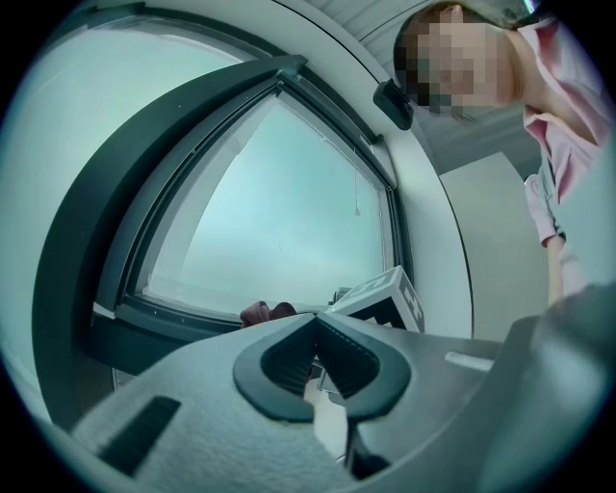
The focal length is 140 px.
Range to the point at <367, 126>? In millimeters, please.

It's 1063 millimeters away.

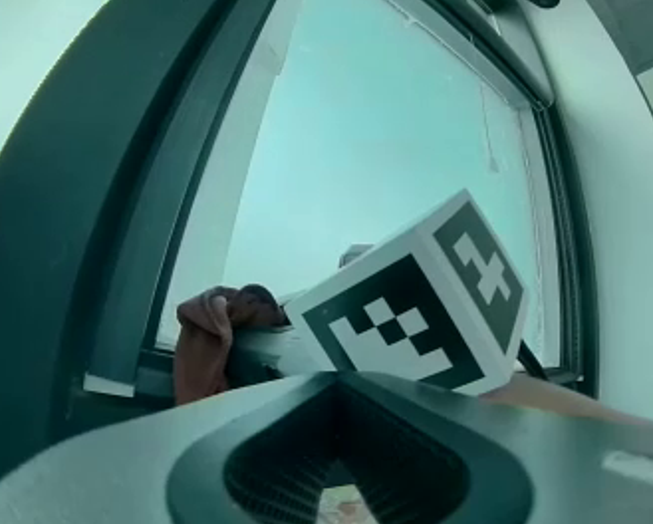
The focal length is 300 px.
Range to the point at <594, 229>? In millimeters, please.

It's 618 millimeters away.

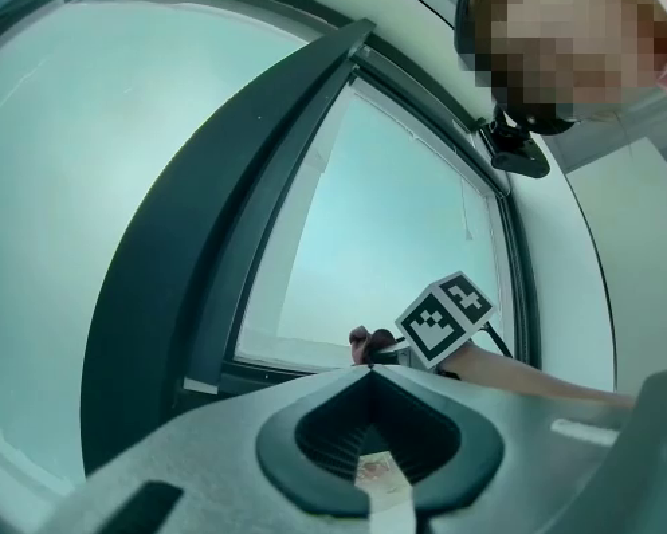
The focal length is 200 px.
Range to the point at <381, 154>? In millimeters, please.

It's 481 millimeters away.

